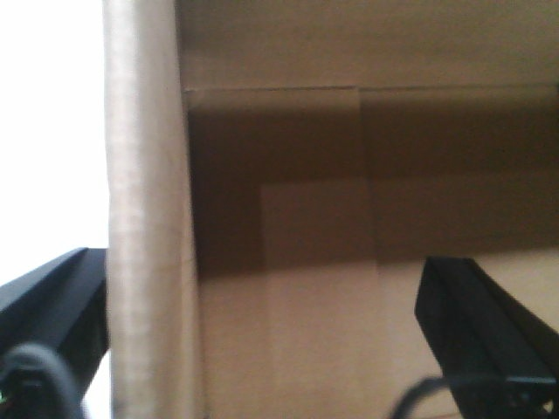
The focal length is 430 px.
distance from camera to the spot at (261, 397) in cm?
29.9 centimetres or so.
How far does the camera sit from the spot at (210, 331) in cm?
Roughly 30.0 centimetres.
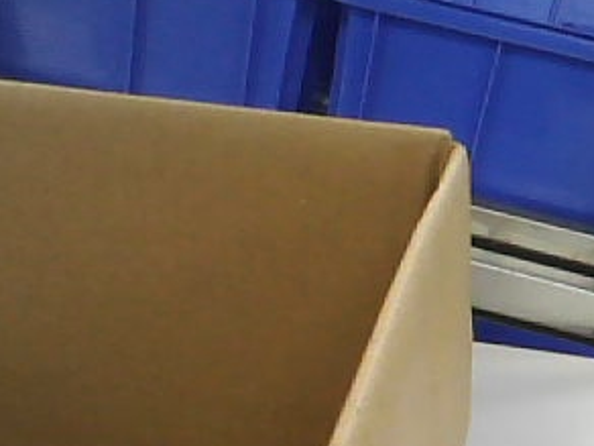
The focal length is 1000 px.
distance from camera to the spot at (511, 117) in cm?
78.0 centimetres or so.
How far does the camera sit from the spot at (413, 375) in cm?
Roughly 31.2 centimetres.
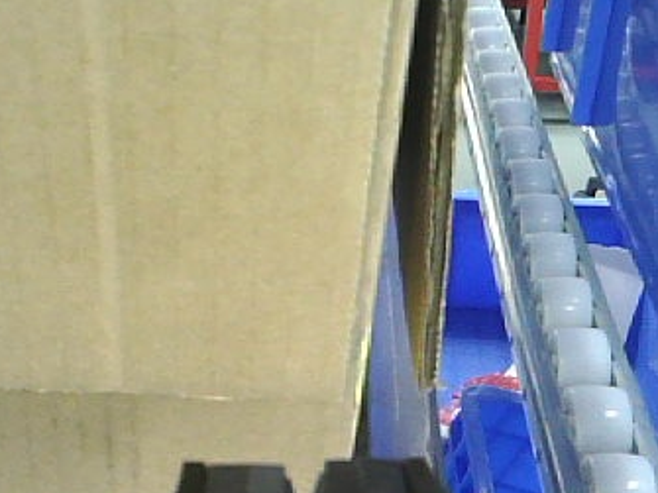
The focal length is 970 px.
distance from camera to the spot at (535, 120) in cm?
64.1 centimetres or so.
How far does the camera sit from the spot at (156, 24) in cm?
Roughly 16.0 centimetres.
